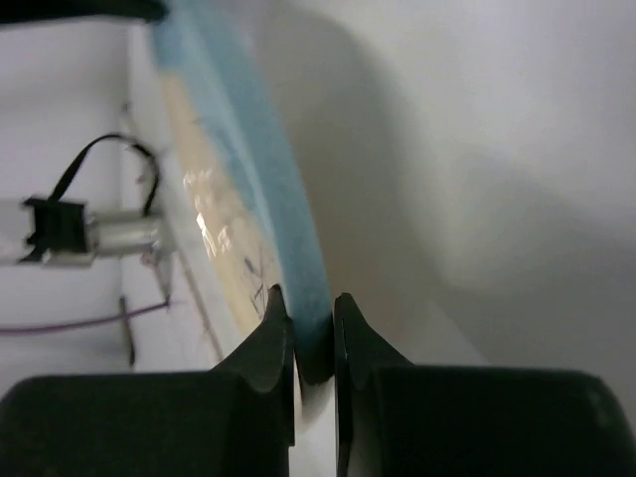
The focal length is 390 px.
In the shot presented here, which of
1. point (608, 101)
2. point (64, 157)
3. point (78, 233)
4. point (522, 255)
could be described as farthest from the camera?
point (64, 157)

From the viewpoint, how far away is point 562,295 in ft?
0.363

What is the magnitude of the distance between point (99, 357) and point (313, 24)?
3.910 feet

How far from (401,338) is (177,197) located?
37.8cm

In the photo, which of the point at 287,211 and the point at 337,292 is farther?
the point at 337,292

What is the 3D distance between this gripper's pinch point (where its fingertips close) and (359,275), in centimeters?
4.5

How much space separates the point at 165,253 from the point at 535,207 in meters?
0.491

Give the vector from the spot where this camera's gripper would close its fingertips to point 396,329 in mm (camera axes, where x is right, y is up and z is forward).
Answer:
(34, -16, 21)

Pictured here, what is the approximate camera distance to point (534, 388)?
3.3 cm

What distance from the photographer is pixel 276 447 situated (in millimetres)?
61

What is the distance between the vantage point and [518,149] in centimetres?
11.8

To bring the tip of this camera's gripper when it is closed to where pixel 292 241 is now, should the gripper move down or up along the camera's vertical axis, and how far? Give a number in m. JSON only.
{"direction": "up", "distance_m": 0.022}

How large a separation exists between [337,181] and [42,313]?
3.451 feet

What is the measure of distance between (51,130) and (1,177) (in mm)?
136

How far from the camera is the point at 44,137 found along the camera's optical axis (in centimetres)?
74.0

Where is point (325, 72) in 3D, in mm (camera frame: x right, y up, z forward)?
(0, 86, 195)

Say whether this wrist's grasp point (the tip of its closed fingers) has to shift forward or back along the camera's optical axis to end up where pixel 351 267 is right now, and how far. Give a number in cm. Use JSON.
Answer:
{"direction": "forward", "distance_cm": 4.4}

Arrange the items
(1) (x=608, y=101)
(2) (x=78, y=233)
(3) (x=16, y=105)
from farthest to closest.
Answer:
(3) (x=16, y=105), (2) (x=78, y=233), (1) (x=608, y=101)

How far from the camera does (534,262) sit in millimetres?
117

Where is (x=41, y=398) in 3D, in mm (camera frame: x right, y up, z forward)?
(-24, -13, 33)

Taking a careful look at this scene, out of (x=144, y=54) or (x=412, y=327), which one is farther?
(x=144, y=54)

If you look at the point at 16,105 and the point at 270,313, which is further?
the point at 16,105

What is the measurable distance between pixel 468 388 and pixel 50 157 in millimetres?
942

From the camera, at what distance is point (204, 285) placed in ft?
1.345

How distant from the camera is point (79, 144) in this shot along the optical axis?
78.0cm

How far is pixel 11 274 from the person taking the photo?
86.1cm

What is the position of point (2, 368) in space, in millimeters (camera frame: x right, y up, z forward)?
(-812, -314, 973)
